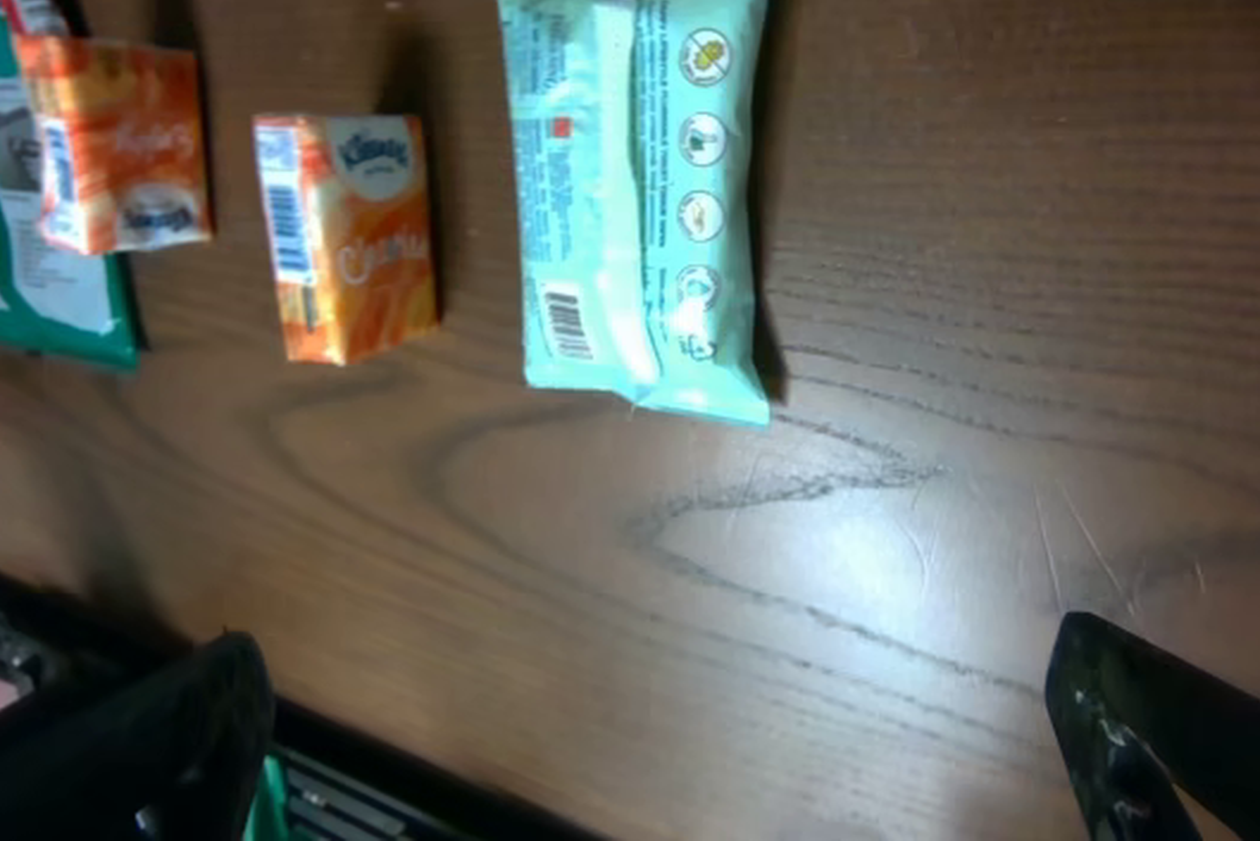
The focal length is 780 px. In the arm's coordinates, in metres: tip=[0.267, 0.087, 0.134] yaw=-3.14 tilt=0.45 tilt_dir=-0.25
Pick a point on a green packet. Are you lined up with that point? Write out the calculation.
Green packet: pixel (632, 55)
Going straight down, the gripper lands at: (864, 388)
Offset right in the picture ≈ -0.060 m
Offset up in the picture ≈ 0.086 m
Picture right, in the arm's axes = (cos(yaw), sin(yaw)) = (cos(-3.14), sin(-3.14)) = (-1.000, -0.002)
Picture up, in the arm's axes = (-sin(yaw), cos(yaw)) = (0.002, -1.000)
Move = offset right · picture right + offset up · picture up = -0.060 · (-1.000, -0.002) + 0.086 · (0.002, -1.000) = (0.060, -0.086) m
New position = tip + move = (0.267, 0.087) + (0.060, -0.086) = (0.327, 0.001) m
Distance to move = √(0.060² + (-0.086)²) = 0.105 m
Lined up (within 0.02 m)? 0.105 ≥ 0.02, so no
